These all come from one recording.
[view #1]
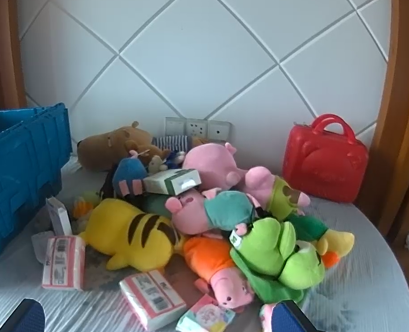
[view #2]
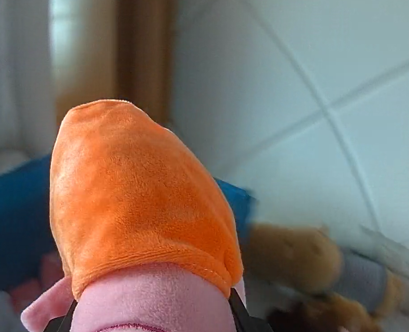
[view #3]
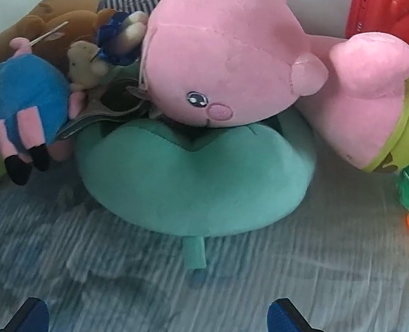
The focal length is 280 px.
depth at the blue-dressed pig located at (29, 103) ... 21.9 centimeters
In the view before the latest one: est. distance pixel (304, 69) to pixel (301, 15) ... 14.2 centimeters
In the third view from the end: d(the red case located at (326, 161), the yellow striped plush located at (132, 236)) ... 69.4 centimeters
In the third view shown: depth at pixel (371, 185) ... 33.4 centimeters
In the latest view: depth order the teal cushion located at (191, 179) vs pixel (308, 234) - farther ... Pixel (308, 234)
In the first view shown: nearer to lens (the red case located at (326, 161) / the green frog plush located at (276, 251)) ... The green frog plush
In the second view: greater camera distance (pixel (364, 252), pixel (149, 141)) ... Pixel (364, 252)
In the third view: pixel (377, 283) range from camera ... 25.4 centimeters
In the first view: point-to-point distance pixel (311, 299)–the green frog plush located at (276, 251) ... 16.8 centimeters
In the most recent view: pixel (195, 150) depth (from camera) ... 23.9 centimeters
